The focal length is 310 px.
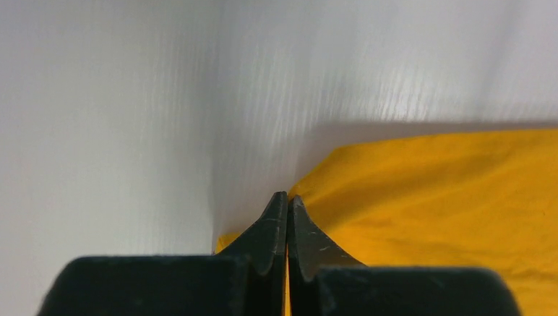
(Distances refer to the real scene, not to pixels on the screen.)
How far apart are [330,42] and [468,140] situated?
0.305ft

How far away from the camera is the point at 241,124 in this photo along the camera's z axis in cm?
16.4

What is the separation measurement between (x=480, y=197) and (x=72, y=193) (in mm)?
233

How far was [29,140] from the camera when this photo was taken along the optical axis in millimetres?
165

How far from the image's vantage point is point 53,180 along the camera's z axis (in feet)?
0.568

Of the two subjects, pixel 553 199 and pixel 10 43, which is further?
pixel 553 199

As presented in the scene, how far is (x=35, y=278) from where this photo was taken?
0.645ft

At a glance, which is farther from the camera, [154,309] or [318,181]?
[318,181]

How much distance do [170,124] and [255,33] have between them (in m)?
0.063

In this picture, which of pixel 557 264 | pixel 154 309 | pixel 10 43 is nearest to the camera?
pixel 154 309

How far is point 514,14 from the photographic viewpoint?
0.148 meters

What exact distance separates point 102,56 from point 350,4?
0.120 meters

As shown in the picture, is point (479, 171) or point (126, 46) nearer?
point (126, 46)

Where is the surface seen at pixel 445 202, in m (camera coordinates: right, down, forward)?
(0.097, 0.026, 0.177)

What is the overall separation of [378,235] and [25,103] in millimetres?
202

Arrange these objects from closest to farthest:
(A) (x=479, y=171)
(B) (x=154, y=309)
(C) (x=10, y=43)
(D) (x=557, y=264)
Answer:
(B) (x=154, y=309), (C) (x=10, y=43), (A) (x=479, y=171), (D) (x=557, y=264)

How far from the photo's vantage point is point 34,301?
20.2cm

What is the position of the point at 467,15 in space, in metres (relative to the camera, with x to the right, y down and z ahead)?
(0.091, -0.069, 0.148)

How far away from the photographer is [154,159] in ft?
0.559

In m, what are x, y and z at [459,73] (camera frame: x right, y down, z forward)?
(0.092, -0.043, 0.157)

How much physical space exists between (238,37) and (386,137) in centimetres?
9.2

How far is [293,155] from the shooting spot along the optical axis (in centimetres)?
17.0

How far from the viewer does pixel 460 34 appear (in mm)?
151
